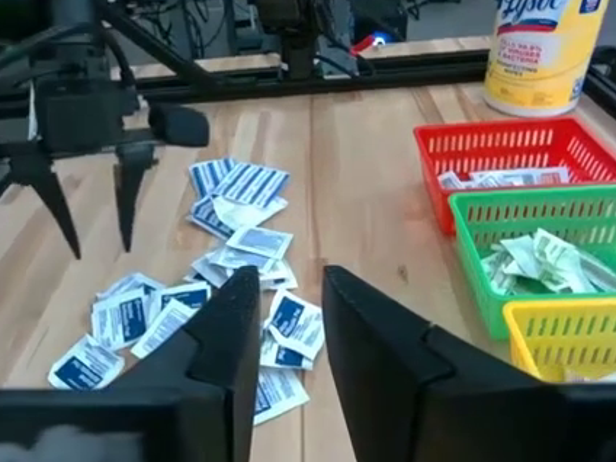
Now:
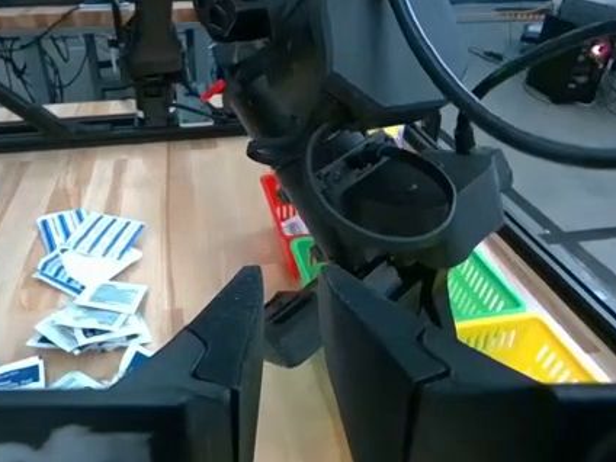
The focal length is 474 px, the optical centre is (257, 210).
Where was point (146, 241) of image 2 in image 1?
[290, 191]
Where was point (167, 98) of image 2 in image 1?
[312, 49]
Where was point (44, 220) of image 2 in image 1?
[195, 167]
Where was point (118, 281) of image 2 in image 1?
[265, 227]
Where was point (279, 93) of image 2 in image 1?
moved
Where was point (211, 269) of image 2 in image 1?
[356, 221]
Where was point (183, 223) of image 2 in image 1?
[328, 174]
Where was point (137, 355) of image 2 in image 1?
[284, 297]
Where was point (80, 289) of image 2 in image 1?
[230, 233]
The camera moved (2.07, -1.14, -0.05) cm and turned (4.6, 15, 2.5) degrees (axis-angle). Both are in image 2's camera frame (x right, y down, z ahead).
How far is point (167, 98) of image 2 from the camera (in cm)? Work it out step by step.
Same point in image 1: (312, 49)
Lens distortion: small
Without the rotation = (312, 49) rotated by (-4.6, -15, -2.5) degrees = (181, 90)
Disparity in x = 181 − 167 = 14 px
Pixels from centre = 181 − 257 = -76 px
Depth = (focal length × move right − pixels from centre × move ahead) / disparity = (474 × 2.07 − (-76) × (-0.05)) / 14 = (981.18 − 3.8) / 14 = 977.38 / 14 = 69.8 cm
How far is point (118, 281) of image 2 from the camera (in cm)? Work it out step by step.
Same point in image 1: (265, 227)
Lens distortion: small
Without the rotation = (265, 227) rotated by (-4.6, -15, -2.5) degrees = (140, 269)
Disparity in x = 140 − 118 = 22 px
Pixels from centre = 140 − 257 = -117 px
Depth = (focal length × move right − pixels from centre × move ahead) / disparity = (474 × 2.07 − (-117) × (-0.05)) / 22 = (981.18 − 5.85) / 22 = 975.33 / 22 = 44.3 cm
